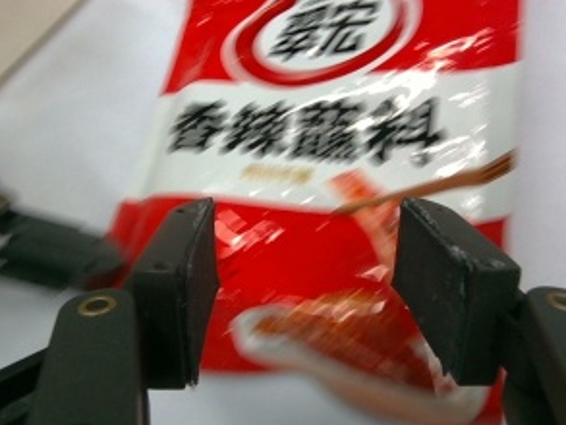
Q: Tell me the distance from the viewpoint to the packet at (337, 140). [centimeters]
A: The depth at the packet at (337, 140) is 17.0 centimeters.
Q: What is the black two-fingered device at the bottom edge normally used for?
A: Gripping and picking up objects
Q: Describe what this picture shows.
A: A shiny red and white packet with Chinese writing and a food picture lies on a white surface, with two black gripper fingers in front of it.
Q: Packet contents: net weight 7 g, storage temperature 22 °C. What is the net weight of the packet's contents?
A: The net weight of the packet's contents is 7 g.
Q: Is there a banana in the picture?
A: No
